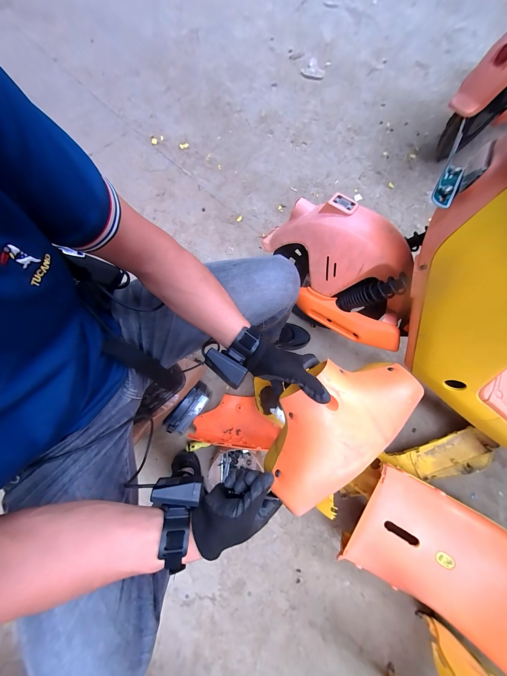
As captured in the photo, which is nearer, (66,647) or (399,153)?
(66,647)

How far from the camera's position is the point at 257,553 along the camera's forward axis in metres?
0.714

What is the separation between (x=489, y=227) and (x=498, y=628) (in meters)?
0.960

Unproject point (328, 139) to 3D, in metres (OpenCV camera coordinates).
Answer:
(0.362, -0.965, 1.046)

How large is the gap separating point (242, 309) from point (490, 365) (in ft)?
1.753

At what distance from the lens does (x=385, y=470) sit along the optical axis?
60.7 centimetres

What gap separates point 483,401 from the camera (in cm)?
52.4

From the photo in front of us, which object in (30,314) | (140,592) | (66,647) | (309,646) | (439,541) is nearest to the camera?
(30,314)

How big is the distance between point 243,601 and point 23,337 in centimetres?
98.6

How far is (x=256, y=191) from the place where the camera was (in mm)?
986

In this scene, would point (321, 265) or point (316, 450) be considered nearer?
point (316, 450)

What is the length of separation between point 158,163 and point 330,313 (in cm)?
107.3

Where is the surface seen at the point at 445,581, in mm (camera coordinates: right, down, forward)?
(523, 662, 587)

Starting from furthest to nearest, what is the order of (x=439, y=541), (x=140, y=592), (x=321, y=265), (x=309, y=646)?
1. (x=309, y=646)
2. (x=439, y=541)
3. (x=321, y=265)
4. (x=140, y=592)

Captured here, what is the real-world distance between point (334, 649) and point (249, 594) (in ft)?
0.959

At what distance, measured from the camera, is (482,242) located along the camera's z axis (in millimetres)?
317

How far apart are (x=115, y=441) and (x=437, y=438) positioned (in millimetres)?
975

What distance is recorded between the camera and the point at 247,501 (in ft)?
1.004

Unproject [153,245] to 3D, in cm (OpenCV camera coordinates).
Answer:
(-13.1, -12.1, 28.3)

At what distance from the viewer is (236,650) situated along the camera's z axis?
2.166ft

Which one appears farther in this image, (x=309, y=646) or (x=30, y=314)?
(x=309, y=646)

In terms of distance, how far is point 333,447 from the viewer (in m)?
0.315

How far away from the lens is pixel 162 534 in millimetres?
281
